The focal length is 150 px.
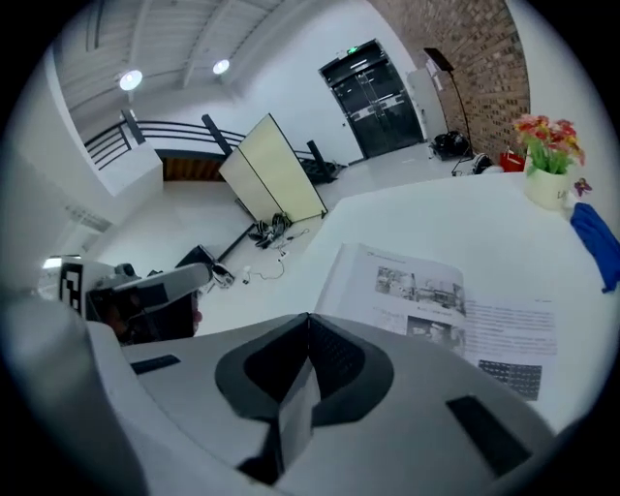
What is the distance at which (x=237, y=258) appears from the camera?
314.2 cm

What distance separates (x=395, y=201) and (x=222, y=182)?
491.6 cm

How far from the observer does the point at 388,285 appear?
22.0 cm

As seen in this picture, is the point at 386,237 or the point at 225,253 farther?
the point at 225,253

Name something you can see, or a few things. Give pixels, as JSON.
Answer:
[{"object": "book", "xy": [441, 304]}]

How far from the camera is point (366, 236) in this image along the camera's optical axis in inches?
13.56

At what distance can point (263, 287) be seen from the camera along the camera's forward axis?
1.80 m

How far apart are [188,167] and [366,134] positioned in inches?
198.70

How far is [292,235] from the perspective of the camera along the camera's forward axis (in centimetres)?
252.9

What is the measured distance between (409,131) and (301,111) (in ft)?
11.13

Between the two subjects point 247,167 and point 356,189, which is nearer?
point 247,167

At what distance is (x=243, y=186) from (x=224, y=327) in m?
2.58

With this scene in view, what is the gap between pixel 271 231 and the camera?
2.83 metres

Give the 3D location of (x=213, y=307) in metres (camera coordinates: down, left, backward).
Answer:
(1.040, 1.588, -2.035)

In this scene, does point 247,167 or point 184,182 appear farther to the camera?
point 184,182

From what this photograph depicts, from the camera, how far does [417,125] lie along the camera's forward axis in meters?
2.83

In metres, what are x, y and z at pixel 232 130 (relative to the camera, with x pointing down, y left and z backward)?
(-3.775, 2.583, -3.748)

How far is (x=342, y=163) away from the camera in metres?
4.67
